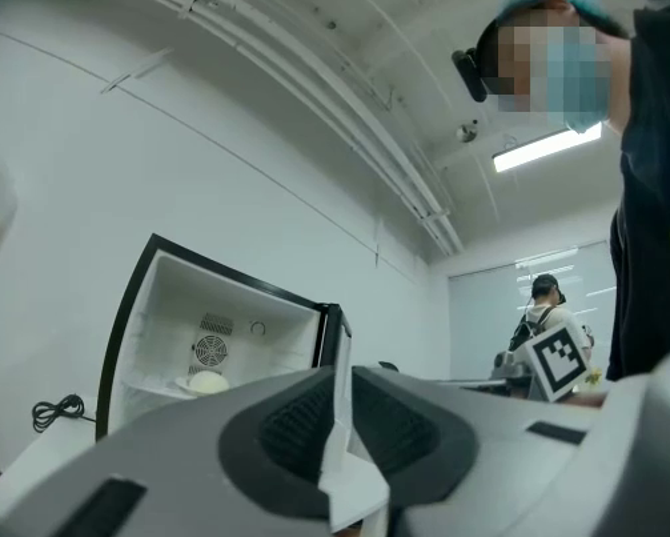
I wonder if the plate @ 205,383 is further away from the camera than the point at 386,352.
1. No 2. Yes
1
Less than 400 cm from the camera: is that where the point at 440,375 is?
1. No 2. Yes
2
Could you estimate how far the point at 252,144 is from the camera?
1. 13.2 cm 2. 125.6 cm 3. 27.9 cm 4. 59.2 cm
2
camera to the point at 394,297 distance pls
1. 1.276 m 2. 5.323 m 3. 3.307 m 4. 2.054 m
4
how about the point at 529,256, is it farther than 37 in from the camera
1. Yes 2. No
1
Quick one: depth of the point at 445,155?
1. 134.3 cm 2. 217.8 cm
2
